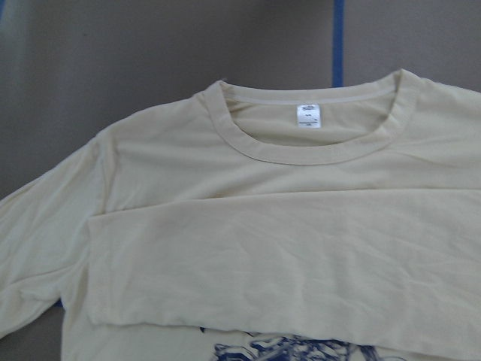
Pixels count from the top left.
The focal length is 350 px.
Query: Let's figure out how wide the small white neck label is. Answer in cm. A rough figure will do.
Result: 2 cm
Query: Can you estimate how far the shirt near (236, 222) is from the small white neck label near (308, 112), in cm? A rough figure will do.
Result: 12 cm
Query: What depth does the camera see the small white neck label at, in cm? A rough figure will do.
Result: 33 cm
